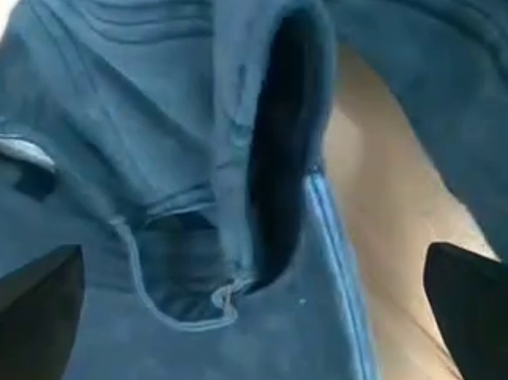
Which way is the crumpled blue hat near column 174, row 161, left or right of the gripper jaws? left
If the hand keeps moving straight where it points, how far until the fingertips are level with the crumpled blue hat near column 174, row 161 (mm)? 73
